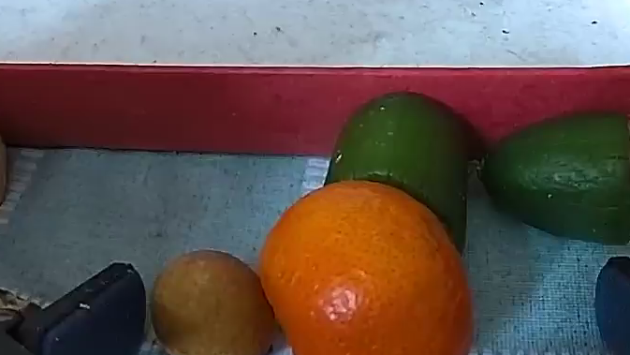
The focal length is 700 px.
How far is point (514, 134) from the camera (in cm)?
16.7
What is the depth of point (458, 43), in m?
0.23
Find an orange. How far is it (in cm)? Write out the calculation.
Location: (365, 275)
Opposite edges: (285, 333), (458, 255)
Size in pixels = √((458 - 285)² + (333 - 255)²) = 190 px
Real size ≈ 3.4 cm
Distance from the camera = focal length × real size / size in pixels = 700 × 3.4 / 190 = 12.5 cm
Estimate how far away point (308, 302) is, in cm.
11.7
